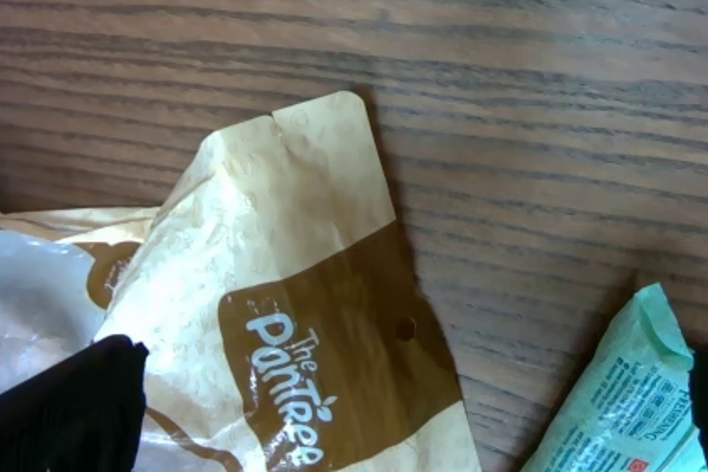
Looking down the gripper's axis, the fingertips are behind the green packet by 40 mm.
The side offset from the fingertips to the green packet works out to 55 mm to the right.
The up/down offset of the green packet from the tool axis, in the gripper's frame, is 64 mm down.
